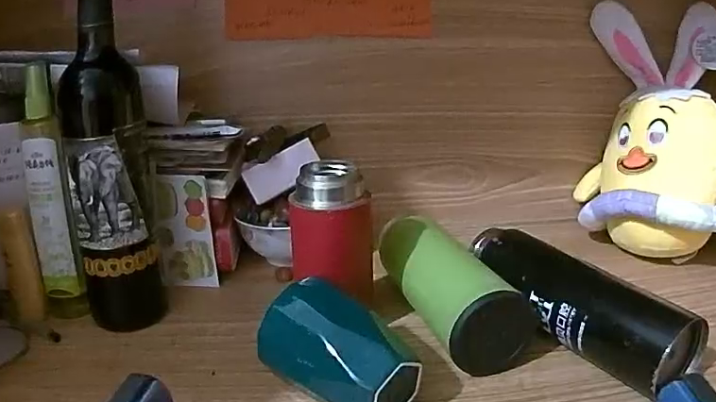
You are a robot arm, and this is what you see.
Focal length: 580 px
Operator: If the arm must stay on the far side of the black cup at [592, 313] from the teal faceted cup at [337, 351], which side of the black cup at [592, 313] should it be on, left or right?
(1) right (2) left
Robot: (1)
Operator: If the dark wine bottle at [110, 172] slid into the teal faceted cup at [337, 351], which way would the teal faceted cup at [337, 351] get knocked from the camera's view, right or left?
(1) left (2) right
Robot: (2)
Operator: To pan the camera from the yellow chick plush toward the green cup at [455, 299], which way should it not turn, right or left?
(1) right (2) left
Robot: (1)
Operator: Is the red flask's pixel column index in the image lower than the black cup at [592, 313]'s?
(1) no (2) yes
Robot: (2)
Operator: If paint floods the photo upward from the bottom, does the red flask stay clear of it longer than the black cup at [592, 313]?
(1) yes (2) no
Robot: (1)
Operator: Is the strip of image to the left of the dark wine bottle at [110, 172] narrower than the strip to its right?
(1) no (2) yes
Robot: (2)
